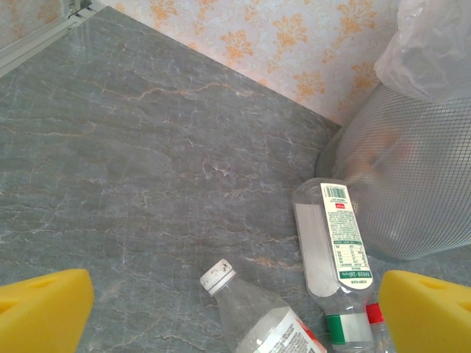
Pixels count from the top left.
[INFO] camera depth of the green-and-white labelled bottle (centimeters): 30.0
[INFO] hand lateral shift for the green-and-white labelled bottle (centimeters; use signs: + is right): 10.4
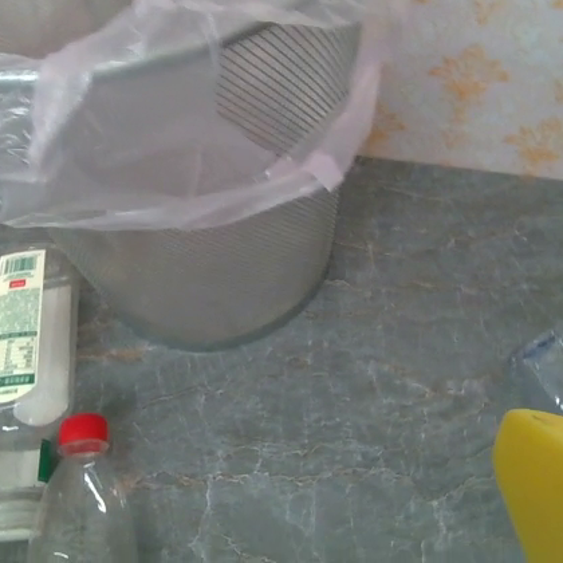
[INFO] camera depth of the green-white bottle at [24, 369] (centimeters): 35.5
[INFO] hand lateral shift for the green-white bottle at [24, 369] (centimeters; count right as positive): -14.2
